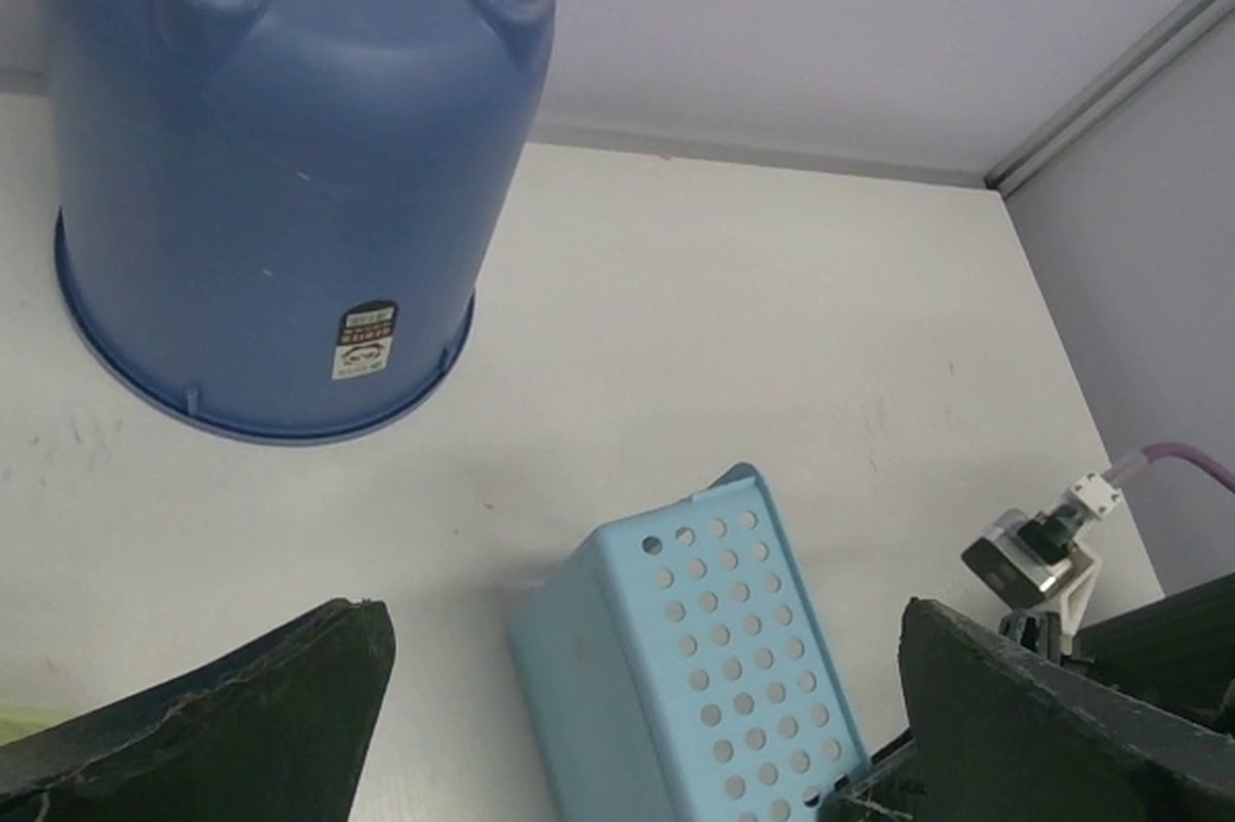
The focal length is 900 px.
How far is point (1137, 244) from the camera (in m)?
0.86
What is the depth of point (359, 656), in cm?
13.6
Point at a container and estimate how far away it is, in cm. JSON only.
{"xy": [291, 132], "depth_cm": 32.4}
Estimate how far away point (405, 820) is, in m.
0.48
